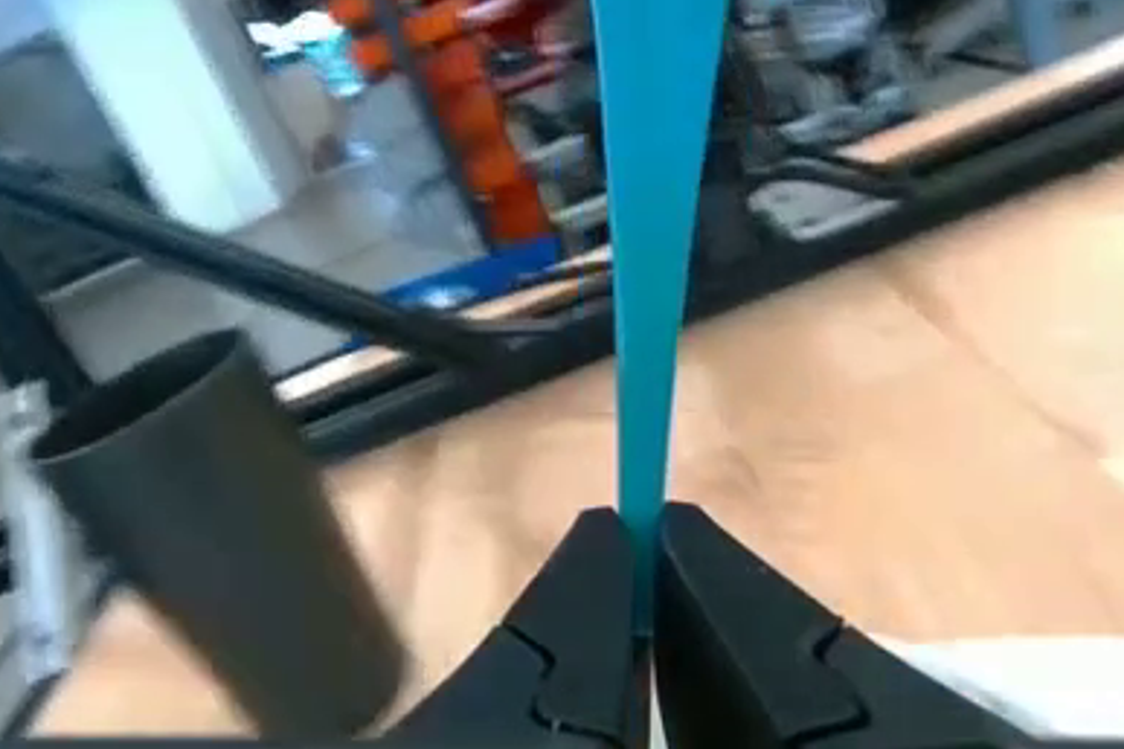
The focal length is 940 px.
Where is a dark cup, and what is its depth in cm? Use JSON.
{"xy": [178, 468], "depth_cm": 25.9}
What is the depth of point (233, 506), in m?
0.271
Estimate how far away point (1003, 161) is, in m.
0.464
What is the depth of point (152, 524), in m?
0.263
